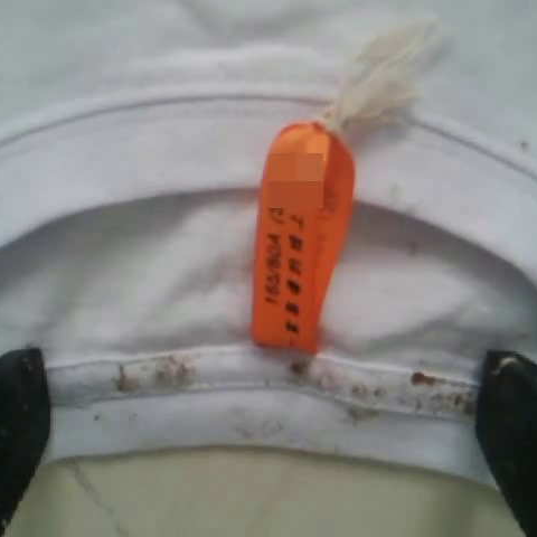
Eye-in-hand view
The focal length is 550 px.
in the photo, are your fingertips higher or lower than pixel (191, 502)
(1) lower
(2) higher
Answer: (2)
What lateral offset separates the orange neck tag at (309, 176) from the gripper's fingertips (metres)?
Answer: Right: 0.007 m
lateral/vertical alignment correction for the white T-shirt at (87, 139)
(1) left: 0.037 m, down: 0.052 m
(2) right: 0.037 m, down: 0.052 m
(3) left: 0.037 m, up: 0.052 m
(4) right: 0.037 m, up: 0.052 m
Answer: (3)
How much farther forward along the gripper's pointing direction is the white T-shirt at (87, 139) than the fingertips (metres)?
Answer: 0.012 m
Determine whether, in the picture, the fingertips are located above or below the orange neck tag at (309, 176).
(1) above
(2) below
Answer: (2)
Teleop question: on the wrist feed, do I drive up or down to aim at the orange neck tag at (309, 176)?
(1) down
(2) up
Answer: (2)
